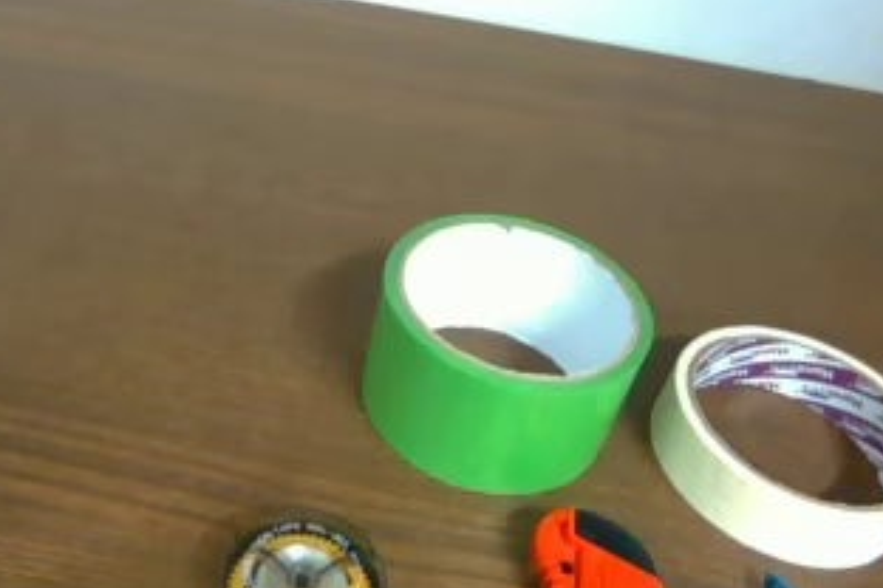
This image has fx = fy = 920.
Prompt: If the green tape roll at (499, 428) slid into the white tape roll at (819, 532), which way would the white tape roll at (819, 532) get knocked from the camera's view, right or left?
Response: right

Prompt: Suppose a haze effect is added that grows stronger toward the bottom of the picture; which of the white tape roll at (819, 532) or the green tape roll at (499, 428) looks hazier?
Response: the white tape roll

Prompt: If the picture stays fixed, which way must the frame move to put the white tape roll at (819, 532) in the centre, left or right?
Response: right

